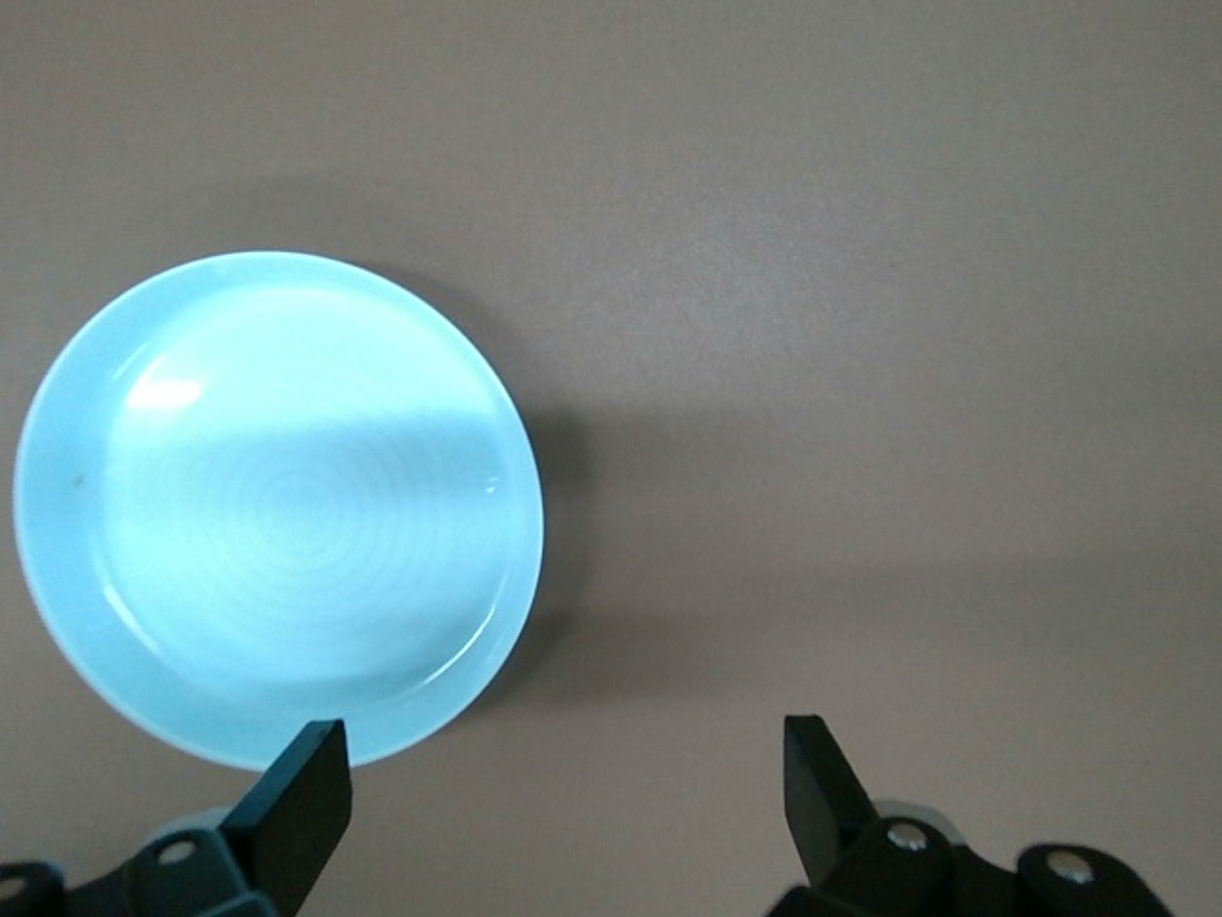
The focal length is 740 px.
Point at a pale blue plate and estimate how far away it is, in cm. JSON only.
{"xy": [277, 507], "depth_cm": 27.6}
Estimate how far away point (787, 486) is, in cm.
27.3
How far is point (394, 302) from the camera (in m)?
0.26
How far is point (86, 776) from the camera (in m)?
0.29
